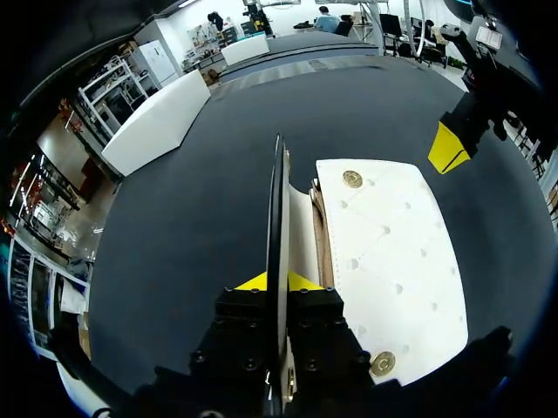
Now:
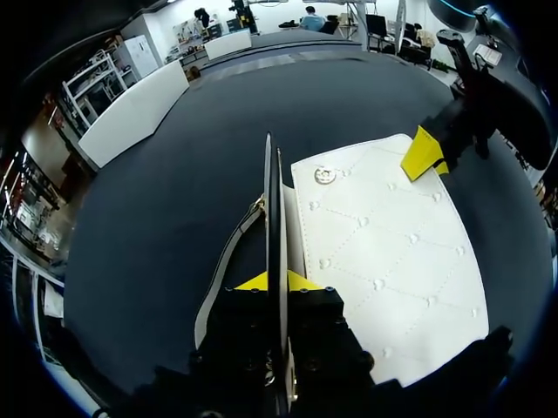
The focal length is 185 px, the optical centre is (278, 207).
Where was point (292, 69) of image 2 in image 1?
[313, 79]
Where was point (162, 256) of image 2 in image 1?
[196, 269]
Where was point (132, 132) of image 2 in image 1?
[157, 144]
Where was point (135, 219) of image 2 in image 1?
[167, 232]
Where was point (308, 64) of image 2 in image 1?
[328, 73]
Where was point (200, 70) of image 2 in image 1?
[218, 74]
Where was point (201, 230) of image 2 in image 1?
[234, 247]
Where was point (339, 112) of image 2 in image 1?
[361, 130]
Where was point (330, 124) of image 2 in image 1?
[352, 144]
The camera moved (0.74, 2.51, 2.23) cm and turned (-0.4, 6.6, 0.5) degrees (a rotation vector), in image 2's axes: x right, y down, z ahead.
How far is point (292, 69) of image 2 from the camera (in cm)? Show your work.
Same point in image 1: (313, 79)
Lens distortion: too large to triangulate
Estimated depth ≈ 46.6 cm
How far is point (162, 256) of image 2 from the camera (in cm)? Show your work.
Same point in image 1: (196, 269)
Lens distortion: too large to triangulate
Estimated depth ≈ 19.7 cm
